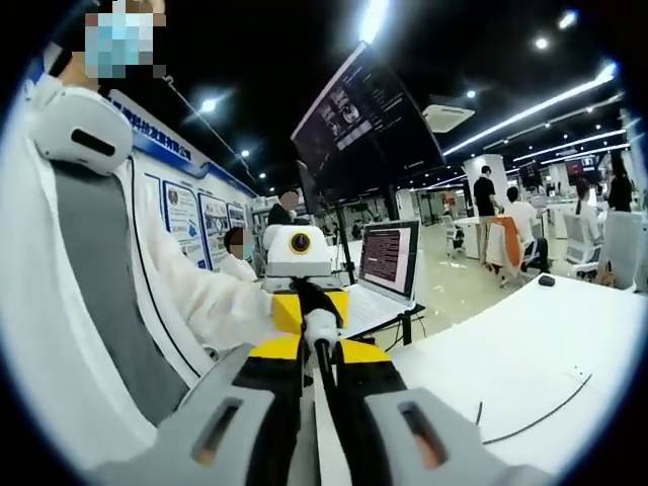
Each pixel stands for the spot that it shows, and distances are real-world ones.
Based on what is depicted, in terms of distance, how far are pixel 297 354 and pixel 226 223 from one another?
3.32 metres

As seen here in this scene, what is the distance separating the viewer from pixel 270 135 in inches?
117.83

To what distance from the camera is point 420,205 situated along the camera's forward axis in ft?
16.89

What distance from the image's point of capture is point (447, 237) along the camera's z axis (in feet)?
13.49

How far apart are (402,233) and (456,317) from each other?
6.253 feet

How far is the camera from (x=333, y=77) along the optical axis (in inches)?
17.75

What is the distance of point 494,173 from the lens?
4269mm

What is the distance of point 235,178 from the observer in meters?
3.64

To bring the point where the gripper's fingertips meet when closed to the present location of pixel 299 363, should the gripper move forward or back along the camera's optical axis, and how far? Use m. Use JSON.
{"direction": "back", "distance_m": 0.044}

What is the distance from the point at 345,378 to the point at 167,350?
28.7 cm

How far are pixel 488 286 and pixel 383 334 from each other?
1718 millimetres

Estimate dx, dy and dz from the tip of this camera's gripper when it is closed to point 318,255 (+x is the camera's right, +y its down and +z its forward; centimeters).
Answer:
(-1.1, -4.7, 13.7)

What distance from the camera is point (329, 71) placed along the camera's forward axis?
178.3 centimetres

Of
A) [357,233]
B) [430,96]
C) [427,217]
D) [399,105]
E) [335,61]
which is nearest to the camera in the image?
[399,105]

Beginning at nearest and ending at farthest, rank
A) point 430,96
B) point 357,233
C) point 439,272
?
point 430,96
point 439,272
point 357,233

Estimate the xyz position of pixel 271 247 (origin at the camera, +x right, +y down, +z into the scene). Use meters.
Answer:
(-0.066, 0.005, 0.261)

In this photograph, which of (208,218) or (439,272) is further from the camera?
(439,272)

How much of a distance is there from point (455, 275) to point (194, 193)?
13.143 ft

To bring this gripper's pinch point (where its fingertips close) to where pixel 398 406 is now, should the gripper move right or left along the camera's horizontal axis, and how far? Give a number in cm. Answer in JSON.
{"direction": "right", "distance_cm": 2.0}

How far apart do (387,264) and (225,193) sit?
325.6 centimetres

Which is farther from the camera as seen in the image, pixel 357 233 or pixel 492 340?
pixel 357 233

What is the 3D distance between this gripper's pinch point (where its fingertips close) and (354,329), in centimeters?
42.4

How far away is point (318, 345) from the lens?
0.11m

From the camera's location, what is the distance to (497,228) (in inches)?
73.68

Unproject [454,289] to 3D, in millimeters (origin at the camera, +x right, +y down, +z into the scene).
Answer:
(1821, 643, 2546)

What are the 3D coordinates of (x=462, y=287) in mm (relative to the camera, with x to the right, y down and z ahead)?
(1958, 622, 2527)
